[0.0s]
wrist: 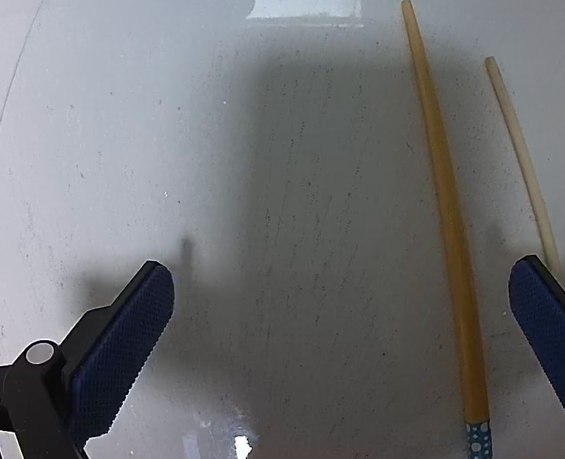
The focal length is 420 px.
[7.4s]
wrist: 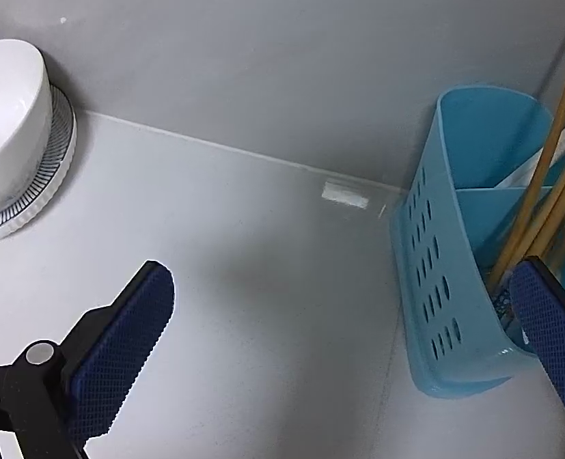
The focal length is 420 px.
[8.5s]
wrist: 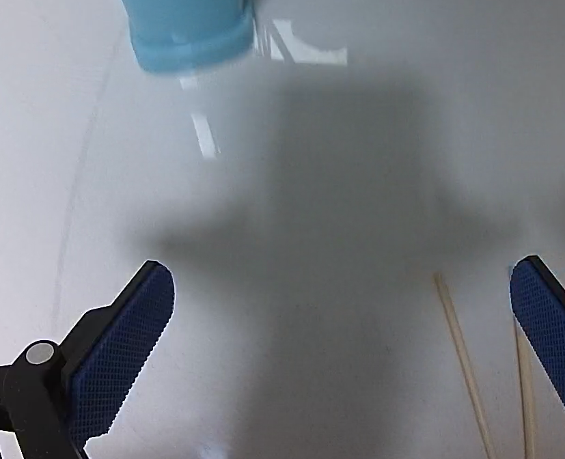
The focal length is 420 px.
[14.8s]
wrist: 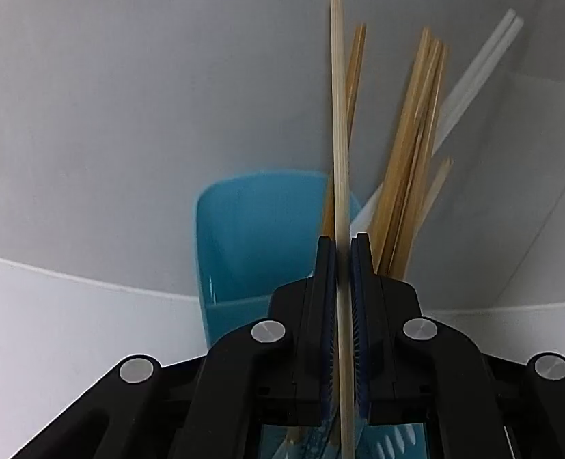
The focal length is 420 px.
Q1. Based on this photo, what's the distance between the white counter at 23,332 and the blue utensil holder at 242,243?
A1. about 0.198 metres

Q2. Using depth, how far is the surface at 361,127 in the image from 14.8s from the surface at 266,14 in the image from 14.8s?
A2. about 0.075 metres

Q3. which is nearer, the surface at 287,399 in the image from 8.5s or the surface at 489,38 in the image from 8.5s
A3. the surface at 287,399 in the image from 8.5s

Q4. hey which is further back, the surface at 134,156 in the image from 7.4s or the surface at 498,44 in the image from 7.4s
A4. the surface at 134,156 in the image from 7.4s

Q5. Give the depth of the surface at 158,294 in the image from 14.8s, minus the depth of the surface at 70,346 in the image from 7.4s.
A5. 0.228 metres

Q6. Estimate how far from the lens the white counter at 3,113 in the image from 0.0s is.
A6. about 0.152 metres

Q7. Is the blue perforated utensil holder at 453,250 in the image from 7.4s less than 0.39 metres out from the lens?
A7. yep

